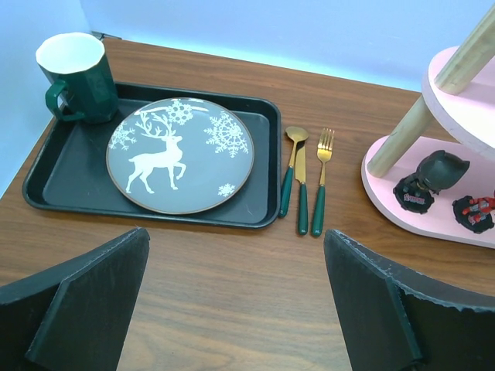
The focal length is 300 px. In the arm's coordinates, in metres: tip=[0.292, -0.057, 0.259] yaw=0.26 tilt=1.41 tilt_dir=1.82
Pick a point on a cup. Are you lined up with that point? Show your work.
Cup: at (73, 61)
Spot straight below the gripper: (223, 320)
Offset right in the image ≈ -0.215 m
Offset up in the image ≈ 0.293 m
Image right, in the arm's axes = (cos(yaw), sin(yaw)) = (cos(0.26), sin(0.26)) = (0.966, 0.257)
Image up, in the arm's axes = (-sin(yaw), cos(yaw)) = (-0.257, 0.966)
Move = offset right × image right + offset up × image up = -0.215 × (0.966, 0.257) + 0.293 × (-0.257, 0.966) = (-0.283, 0.228) m
Target = tip + move = (0.292, -0.057) + (-0.283, 0.228) = (0.009, 0.171) m
Length of the move = √((-0.283)² + 0.228²) = 0.363 m
Lined up (within 0.02 m)? 0.363 ≥ 0.02, so no
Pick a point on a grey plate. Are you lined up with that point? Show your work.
Grey plate: at (181, 156)
Spot straight below the gripper: (223, 320)
Offset right in the image ≈ -0.075 m
Offset up in the image ≈ 0.227 m
Image right, in the arm's axes = (cos(yaw), sin(yaw)) = (cos(0.26), sin(0.26)) = (0.966, 0.257)
Image up, in the arm's axes = (-sin(yaw), cos(yaw)) = (-0.257, 0.966)
Move = offset right × image right + offset up × image up = -0.075 × (0.966, 0.257) + 0.227 × (-0.257, 0.966) = (-0.131, 0.200) m
Target = tip + move = (0.292, -0.057) + (-0.131, 0.200) = (0.161, 0.143) m
Length of the move = √((-0.131)² + 0.200²) = 0.239 m
Lined up (within 0.02 m)? 0.239 ≥ 0.02, so no
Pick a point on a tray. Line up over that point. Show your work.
Tray: at (67, 179)
Spot straight below the gripper: (223, 320)
Offset right in the image ≈ -0.230 m
Offset up in the image ≈ 0.181 m
Image right, in the arm's axes = (cos(yaw), sin(yaw)) = (cos(0.26), sin(0.26)) = (0.966, 0.257)
Image up, in the arm's axes = (-sin(yaw), cos(yaw)) = (-0.257, 0.966)
Move = offset right × image right + offset up × image up = -0.230 × (0.966, 0.257) + 0.181 × (-0.257, 0.966) = (-0.269, 0.116) m
Target = tip + move = (0.292, -0.057) + (-0.269, 0.116) = (0.023, 0.059) m
Length of the move = √((-0.269)² + 0.116²) = 0.293 m
Lined up already (within 0.02 m)? 0.293 ≥ 0.02, so no
